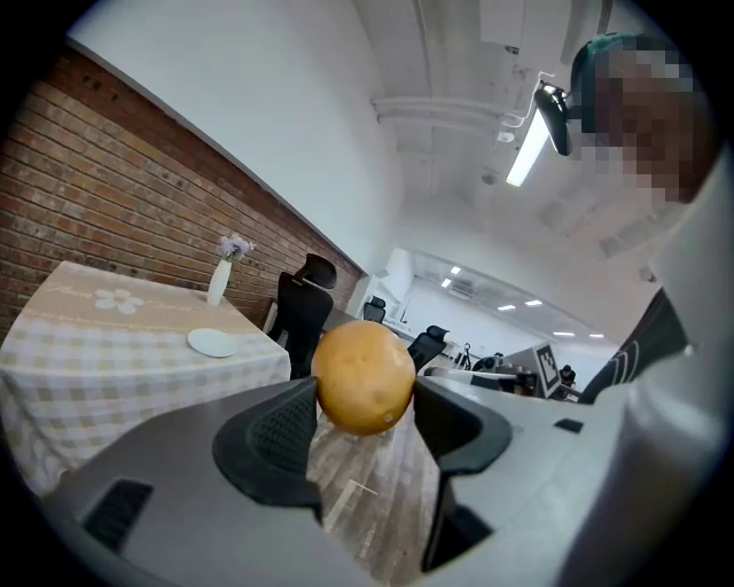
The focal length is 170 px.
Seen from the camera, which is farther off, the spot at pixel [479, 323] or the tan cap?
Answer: The camera can't see the tan cap from here.
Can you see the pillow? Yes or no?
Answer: no
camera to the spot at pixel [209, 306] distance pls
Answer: 0.61m
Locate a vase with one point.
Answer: [219, 282]
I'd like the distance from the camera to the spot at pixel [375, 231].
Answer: 2.40m
